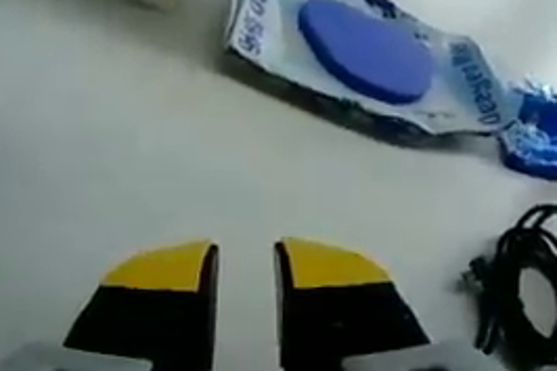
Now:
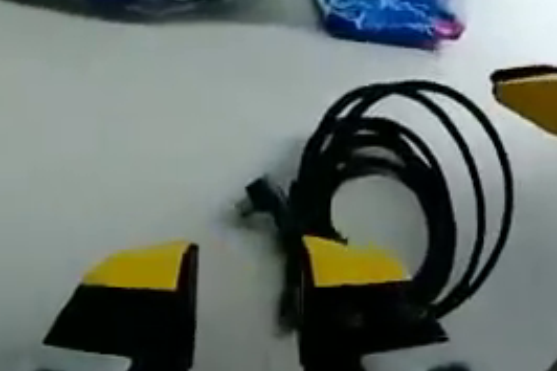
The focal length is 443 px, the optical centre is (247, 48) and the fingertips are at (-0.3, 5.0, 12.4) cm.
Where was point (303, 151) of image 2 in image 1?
[495, 251]
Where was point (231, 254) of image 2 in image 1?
[450, 311]
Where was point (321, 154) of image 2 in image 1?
[503, 254]
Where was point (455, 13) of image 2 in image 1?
out of view
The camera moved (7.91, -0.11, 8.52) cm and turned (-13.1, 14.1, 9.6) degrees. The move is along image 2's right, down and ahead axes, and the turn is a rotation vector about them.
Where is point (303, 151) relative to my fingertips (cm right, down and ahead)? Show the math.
Same point in image 1: (495, 251)
Lens distortion: too large to triangulate
Depth by eye ~ 17.9 cm
Right of the camera = (x - centre x) * depth / focal length = (303 - 247) * 17.9 / 443 = 2.3 cm
Down from the camera = (y - centre y) * depth / focal length = (151 - 48) * 17.9 / 443 = 4.2 cm
Offset = (right, down, depth) - fingertips = (2.3, 4.2, 17.9) - (-0.3, 5.0, 12.4) = (2.6, -0.8, 5.5) cm
Would the fingertips close on that exact spot? no
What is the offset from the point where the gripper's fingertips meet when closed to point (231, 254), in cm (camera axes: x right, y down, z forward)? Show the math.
Same point in image 1: (450, 311)
Lens distortion: too large to triangulate
Depth by eye ~ 14.7 cm
Right of the camera ~ -0.6 cm
Down from the camera ~ 7.4 cm
Offset = (right, down, depth) - fingertips = (-0.6, 7.4, 14.7) - (-0.3, 5.0, 12.4) = (-0.3, 2.4, 2.3) cm
Would the fingertips close on that exact spot? no
